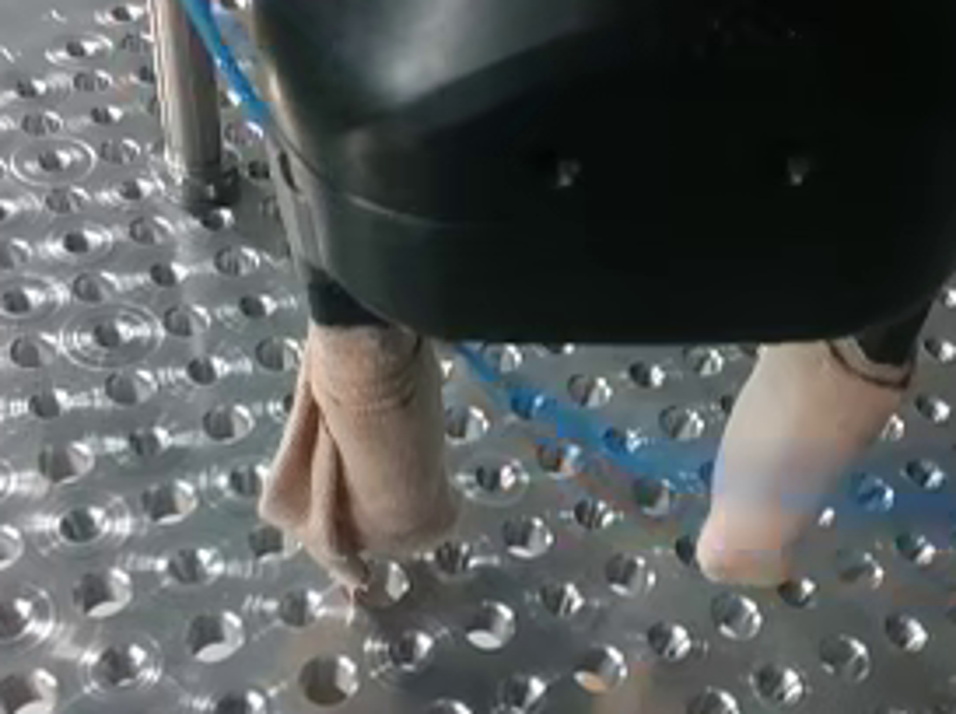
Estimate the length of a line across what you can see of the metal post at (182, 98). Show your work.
True size ≈ 1.2 cm
Opposite edges: (159, 103), (214, 92)
Size in the image = √((214 - 159)² + (103 - 92)²) = 56 px
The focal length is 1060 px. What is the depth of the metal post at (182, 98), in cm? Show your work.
Distance from the camera = focal length × true size / size in the image = 1060 × 1.2 / 56 = 22.7 cm
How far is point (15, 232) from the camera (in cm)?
22.3
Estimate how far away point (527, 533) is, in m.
0.197
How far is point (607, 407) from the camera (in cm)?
21.8
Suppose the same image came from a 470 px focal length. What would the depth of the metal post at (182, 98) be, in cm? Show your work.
Distance from the camera = focal length × true size / size in the image = 470 × 1.2 / 56 = 10.1 cm
